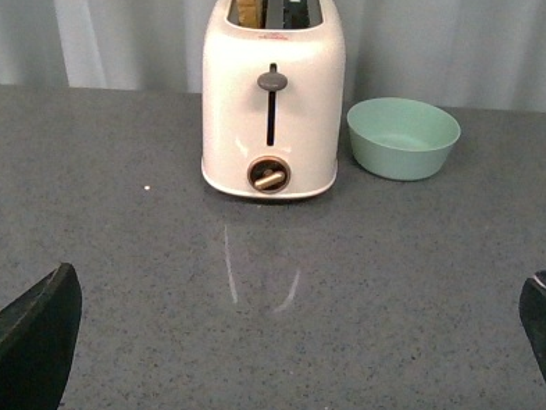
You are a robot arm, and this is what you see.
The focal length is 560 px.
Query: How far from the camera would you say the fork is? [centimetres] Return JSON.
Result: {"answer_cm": null}
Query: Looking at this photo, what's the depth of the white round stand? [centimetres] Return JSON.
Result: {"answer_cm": null}
Query: Find the cream toaster. Give the pixel, then the depth in centimetres. Return JSON.
Result: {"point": [274, 95], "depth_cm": 46.0}
